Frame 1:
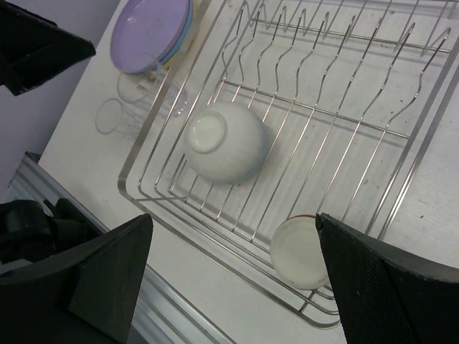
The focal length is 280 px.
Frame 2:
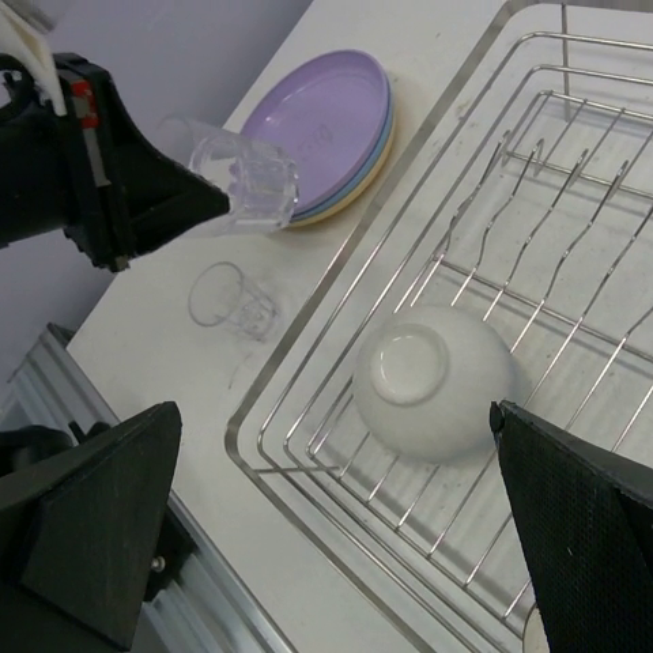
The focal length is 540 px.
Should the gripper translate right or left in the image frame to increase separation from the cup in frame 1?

left

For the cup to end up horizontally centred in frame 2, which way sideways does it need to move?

right

